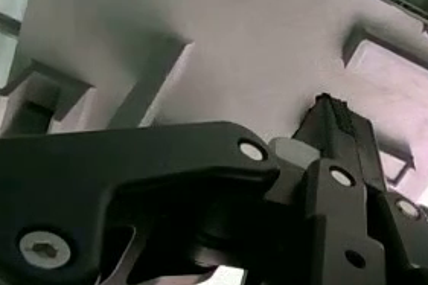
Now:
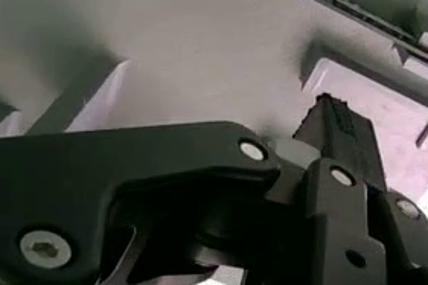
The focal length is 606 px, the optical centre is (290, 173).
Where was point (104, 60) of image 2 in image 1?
[174, 41]
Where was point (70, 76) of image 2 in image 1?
[143, 57]
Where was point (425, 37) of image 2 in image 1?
out of view
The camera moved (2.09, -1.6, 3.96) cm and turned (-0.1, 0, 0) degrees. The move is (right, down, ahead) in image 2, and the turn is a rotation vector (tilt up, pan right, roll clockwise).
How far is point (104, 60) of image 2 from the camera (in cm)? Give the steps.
Match in image 1: (174, 41)
Lens distortion: small
Without the rotation = (174, 41) rotated by (0.1, 0, 0) degrees = (174, 40)
Disparity in x = 174 - 104 = 70 px
Pixels from centre = 174 - 290 = -116 px
Depth = (focal length * move right - pixels from centre * move ahead) / disparity = (606 * 2.09 - (-116) * 3.96) / 70 = (1266.54 - (-459.36)) / 70 = 1725.9 / 70 = 24.7 cm
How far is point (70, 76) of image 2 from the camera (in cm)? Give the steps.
Match in image 1: (143, 57)
Lens distortion: small
Without the rotation = (143, 57) rotated by (0.1, 0, 0) degrees = (143, 56)
Disparity in x = 143 - 70 = 73 px
Pixels from centre = 143 - 290 = -147 px
Depth = (focal length * move right - pixels from centre * move ahead) / disparity = (606 * 2.09 - (-147) * 3.96) / 73 = (1266.54 - (-582.12)) / 73 = 1848.66 / 73 = 25.3 cm
